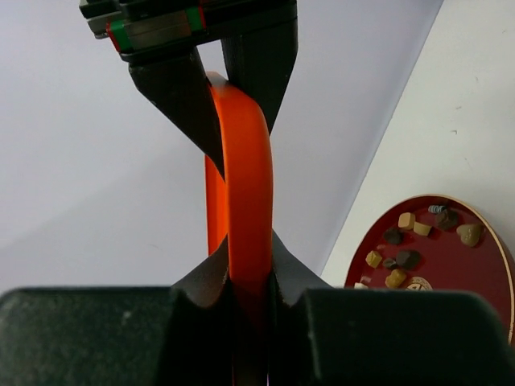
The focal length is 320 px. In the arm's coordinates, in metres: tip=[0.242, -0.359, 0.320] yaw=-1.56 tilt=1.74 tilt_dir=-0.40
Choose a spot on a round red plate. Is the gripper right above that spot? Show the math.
Round red plate: at (481, 269)
Going straight down, the gripper lands: right of the image
Error right in the image ~ -0.030 m
Error up in the image ~ 0.153 m
Image right, in the arm's axes = (cos(yaw), sin(yaw)) = (cos(-1.56), sin(-1.56)) = (0.011, -1.000)
Image up, in the arm's axes = (-sin(yaw), cos(yaw)) = (1.000, 0.011)
Move = error right * image right + error up * image up = -0.030 * (0.011, -1.000) + 0.153 * (1.000, 0.011) = (0.153, 0.032) m
Goal = tip + move = (0.242, -0.359) + (0.153, 0.032) = (0.395, -0.327) m
Length of the move = sqrt(0.153**2 + 0.032**2) = 0.156 m
Lined up (within 0.02 m)? 0.156 >= 0.02, so no
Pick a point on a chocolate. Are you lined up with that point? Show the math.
Chocolate: at (408, 259)
Going straight down, the gripper lands: right of the image
Error right in the image ~ -0.088 m
Error up in the image ~ 0.239 m
Image right, in the arm's axes = (cos(yaw), sin(yaw)) = (cos(-1.56), sin(-1.56)) = (0.011, -1.000)
Image up, in the arm's axes = (-sin(yaw), cos(yaw)) = (1.000, 0.011)
Move = error right * image right + error up * image up = -0.088 * (0.011, -1.000) + 0.239 * (1.000, 0.011) = (0.238, 0.091) m
Goal = tip + move = (0.242, -0.359) + (0.238, 0.091) = (0.480, -0.268) m
Length of the move = sqrt(0.238**2 + 0.091**2) = 0.255 m
Lined up (within 0.02 m)? 0.255 >= 0.02, so no
